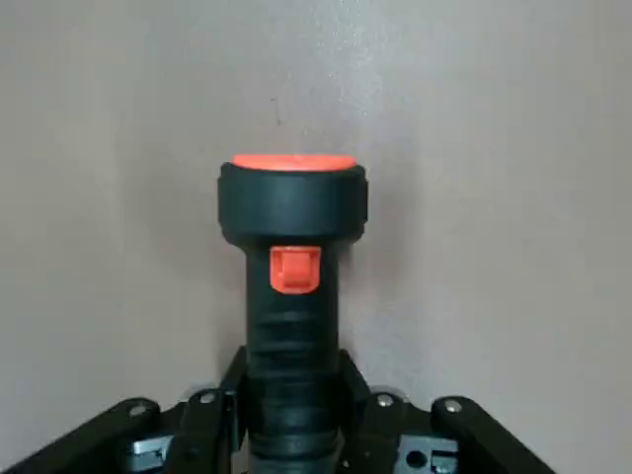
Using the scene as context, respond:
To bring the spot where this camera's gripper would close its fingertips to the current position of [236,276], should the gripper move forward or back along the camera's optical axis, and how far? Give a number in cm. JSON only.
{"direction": "forward", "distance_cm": 3.0}

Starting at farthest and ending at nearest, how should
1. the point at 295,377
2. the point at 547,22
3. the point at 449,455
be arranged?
the point at 547,22 > the point at 295,377 > the point at 449,455

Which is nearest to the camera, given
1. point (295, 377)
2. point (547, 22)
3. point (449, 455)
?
point (449, 455)

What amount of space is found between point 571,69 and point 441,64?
0.186ft

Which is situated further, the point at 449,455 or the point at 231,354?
the point at 231,354

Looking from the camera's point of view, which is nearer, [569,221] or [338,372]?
[338,372]

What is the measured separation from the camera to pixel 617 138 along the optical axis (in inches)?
6.72

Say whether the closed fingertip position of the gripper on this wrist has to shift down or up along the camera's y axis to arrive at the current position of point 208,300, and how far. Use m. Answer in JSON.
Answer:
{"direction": "up", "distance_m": 0.022}

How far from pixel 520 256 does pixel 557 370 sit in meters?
0.061

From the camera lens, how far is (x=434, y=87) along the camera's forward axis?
171mm

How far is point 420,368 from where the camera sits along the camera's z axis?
0.621ft

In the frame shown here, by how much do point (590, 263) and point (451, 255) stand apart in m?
0.065

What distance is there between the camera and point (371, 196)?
17.9 cm

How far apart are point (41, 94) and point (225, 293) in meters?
0.127

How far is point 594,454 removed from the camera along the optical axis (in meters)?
0.192

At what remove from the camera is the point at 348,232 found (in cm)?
11.5

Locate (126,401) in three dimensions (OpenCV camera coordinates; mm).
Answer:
(-52, 43, 103)

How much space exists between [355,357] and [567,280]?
0.108 m

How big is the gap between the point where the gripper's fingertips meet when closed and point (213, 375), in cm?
6.1

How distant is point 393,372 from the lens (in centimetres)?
19.0

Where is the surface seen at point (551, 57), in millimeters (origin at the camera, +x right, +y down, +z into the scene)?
(103, -81, 167)

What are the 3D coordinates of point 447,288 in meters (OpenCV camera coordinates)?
(0.062, 0.022, 0.183)

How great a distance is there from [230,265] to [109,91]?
0.099m

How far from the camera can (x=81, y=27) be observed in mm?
173

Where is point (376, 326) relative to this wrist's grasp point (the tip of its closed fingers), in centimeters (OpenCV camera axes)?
(3.7, -1.0, 3.1)

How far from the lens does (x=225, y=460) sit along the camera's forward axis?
0.099 meters
